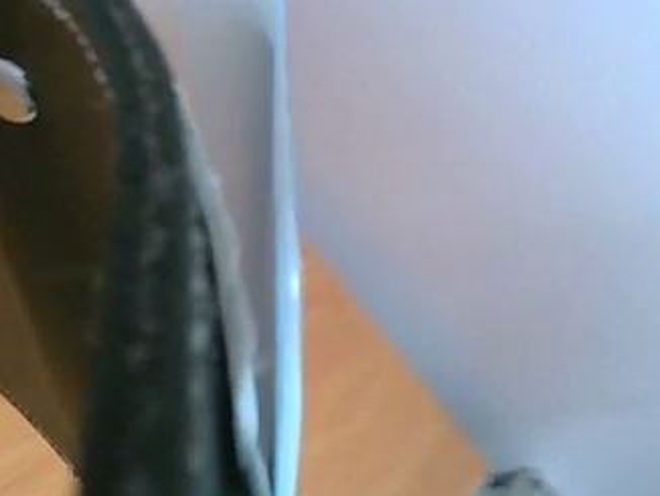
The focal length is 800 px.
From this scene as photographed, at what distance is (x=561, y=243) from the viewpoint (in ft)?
2.629

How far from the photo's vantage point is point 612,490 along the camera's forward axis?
0.844m

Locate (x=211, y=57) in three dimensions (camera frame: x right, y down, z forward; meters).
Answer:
(-0.012, -0.020, 0.082)

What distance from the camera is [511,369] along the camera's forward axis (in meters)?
0.852

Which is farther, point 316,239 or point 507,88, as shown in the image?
point 316,239

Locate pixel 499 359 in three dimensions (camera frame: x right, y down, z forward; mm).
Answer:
(177, 119, 855)

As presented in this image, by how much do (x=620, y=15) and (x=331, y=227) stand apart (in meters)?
0.352

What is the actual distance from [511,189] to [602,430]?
0.868 ft

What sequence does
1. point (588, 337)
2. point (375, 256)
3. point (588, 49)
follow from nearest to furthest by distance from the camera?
point (588, 49) < point (588, 337) < point (375, 256)

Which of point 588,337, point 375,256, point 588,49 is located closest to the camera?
point 588,49

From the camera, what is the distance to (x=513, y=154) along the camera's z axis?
80.1 cm

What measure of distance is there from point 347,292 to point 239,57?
0.783 metres

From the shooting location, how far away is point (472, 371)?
86.9cm

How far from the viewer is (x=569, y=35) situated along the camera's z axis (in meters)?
0.758

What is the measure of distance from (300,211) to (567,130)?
0.972 feet

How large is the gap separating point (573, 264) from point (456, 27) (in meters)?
0.258

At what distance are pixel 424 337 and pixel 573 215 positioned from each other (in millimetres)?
205

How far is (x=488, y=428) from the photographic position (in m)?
0.878

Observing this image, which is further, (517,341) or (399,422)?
(517,341)

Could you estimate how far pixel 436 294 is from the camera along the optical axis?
2.836ft

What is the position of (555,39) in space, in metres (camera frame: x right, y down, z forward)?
(0.206, -0.192, 0.763)

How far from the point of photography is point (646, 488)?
2.718 feet
